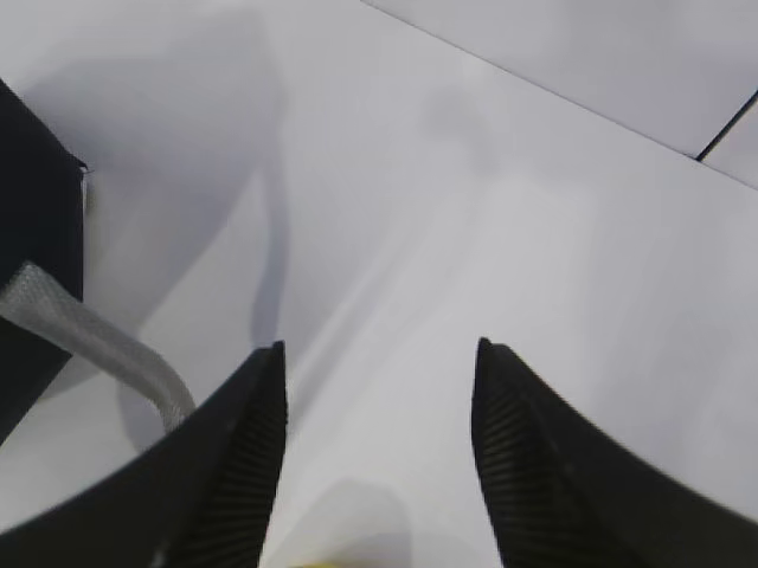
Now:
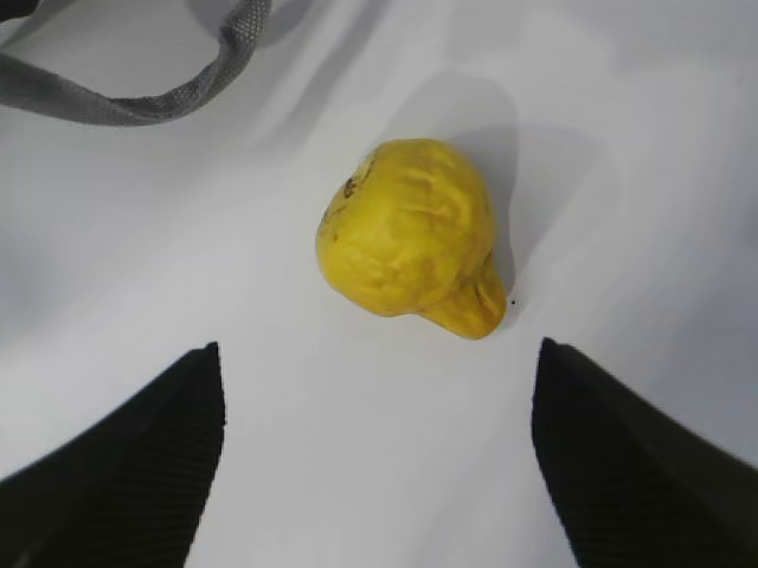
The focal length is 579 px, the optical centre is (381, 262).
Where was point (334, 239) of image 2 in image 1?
out of view
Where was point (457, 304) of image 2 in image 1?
out of view
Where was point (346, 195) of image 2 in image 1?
out of view
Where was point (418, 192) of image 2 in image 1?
out of view
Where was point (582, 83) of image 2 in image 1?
[463, 521]
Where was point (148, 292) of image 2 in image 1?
out of view
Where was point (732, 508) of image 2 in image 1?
on the gripper
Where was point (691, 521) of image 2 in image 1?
on the gripper
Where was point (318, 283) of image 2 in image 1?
out of view
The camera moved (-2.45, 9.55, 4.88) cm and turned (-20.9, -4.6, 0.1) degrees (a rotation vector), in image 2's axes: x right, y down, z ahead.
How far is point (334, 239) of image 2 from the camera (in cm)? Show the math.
In image 1: out of view, so can't triangulate
Depth by eye: about 21.4 cm
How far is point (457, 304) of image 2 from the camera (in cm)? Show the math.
In image 1: out of view, so can't triangulate
Depth by eye: about 23.2 cm
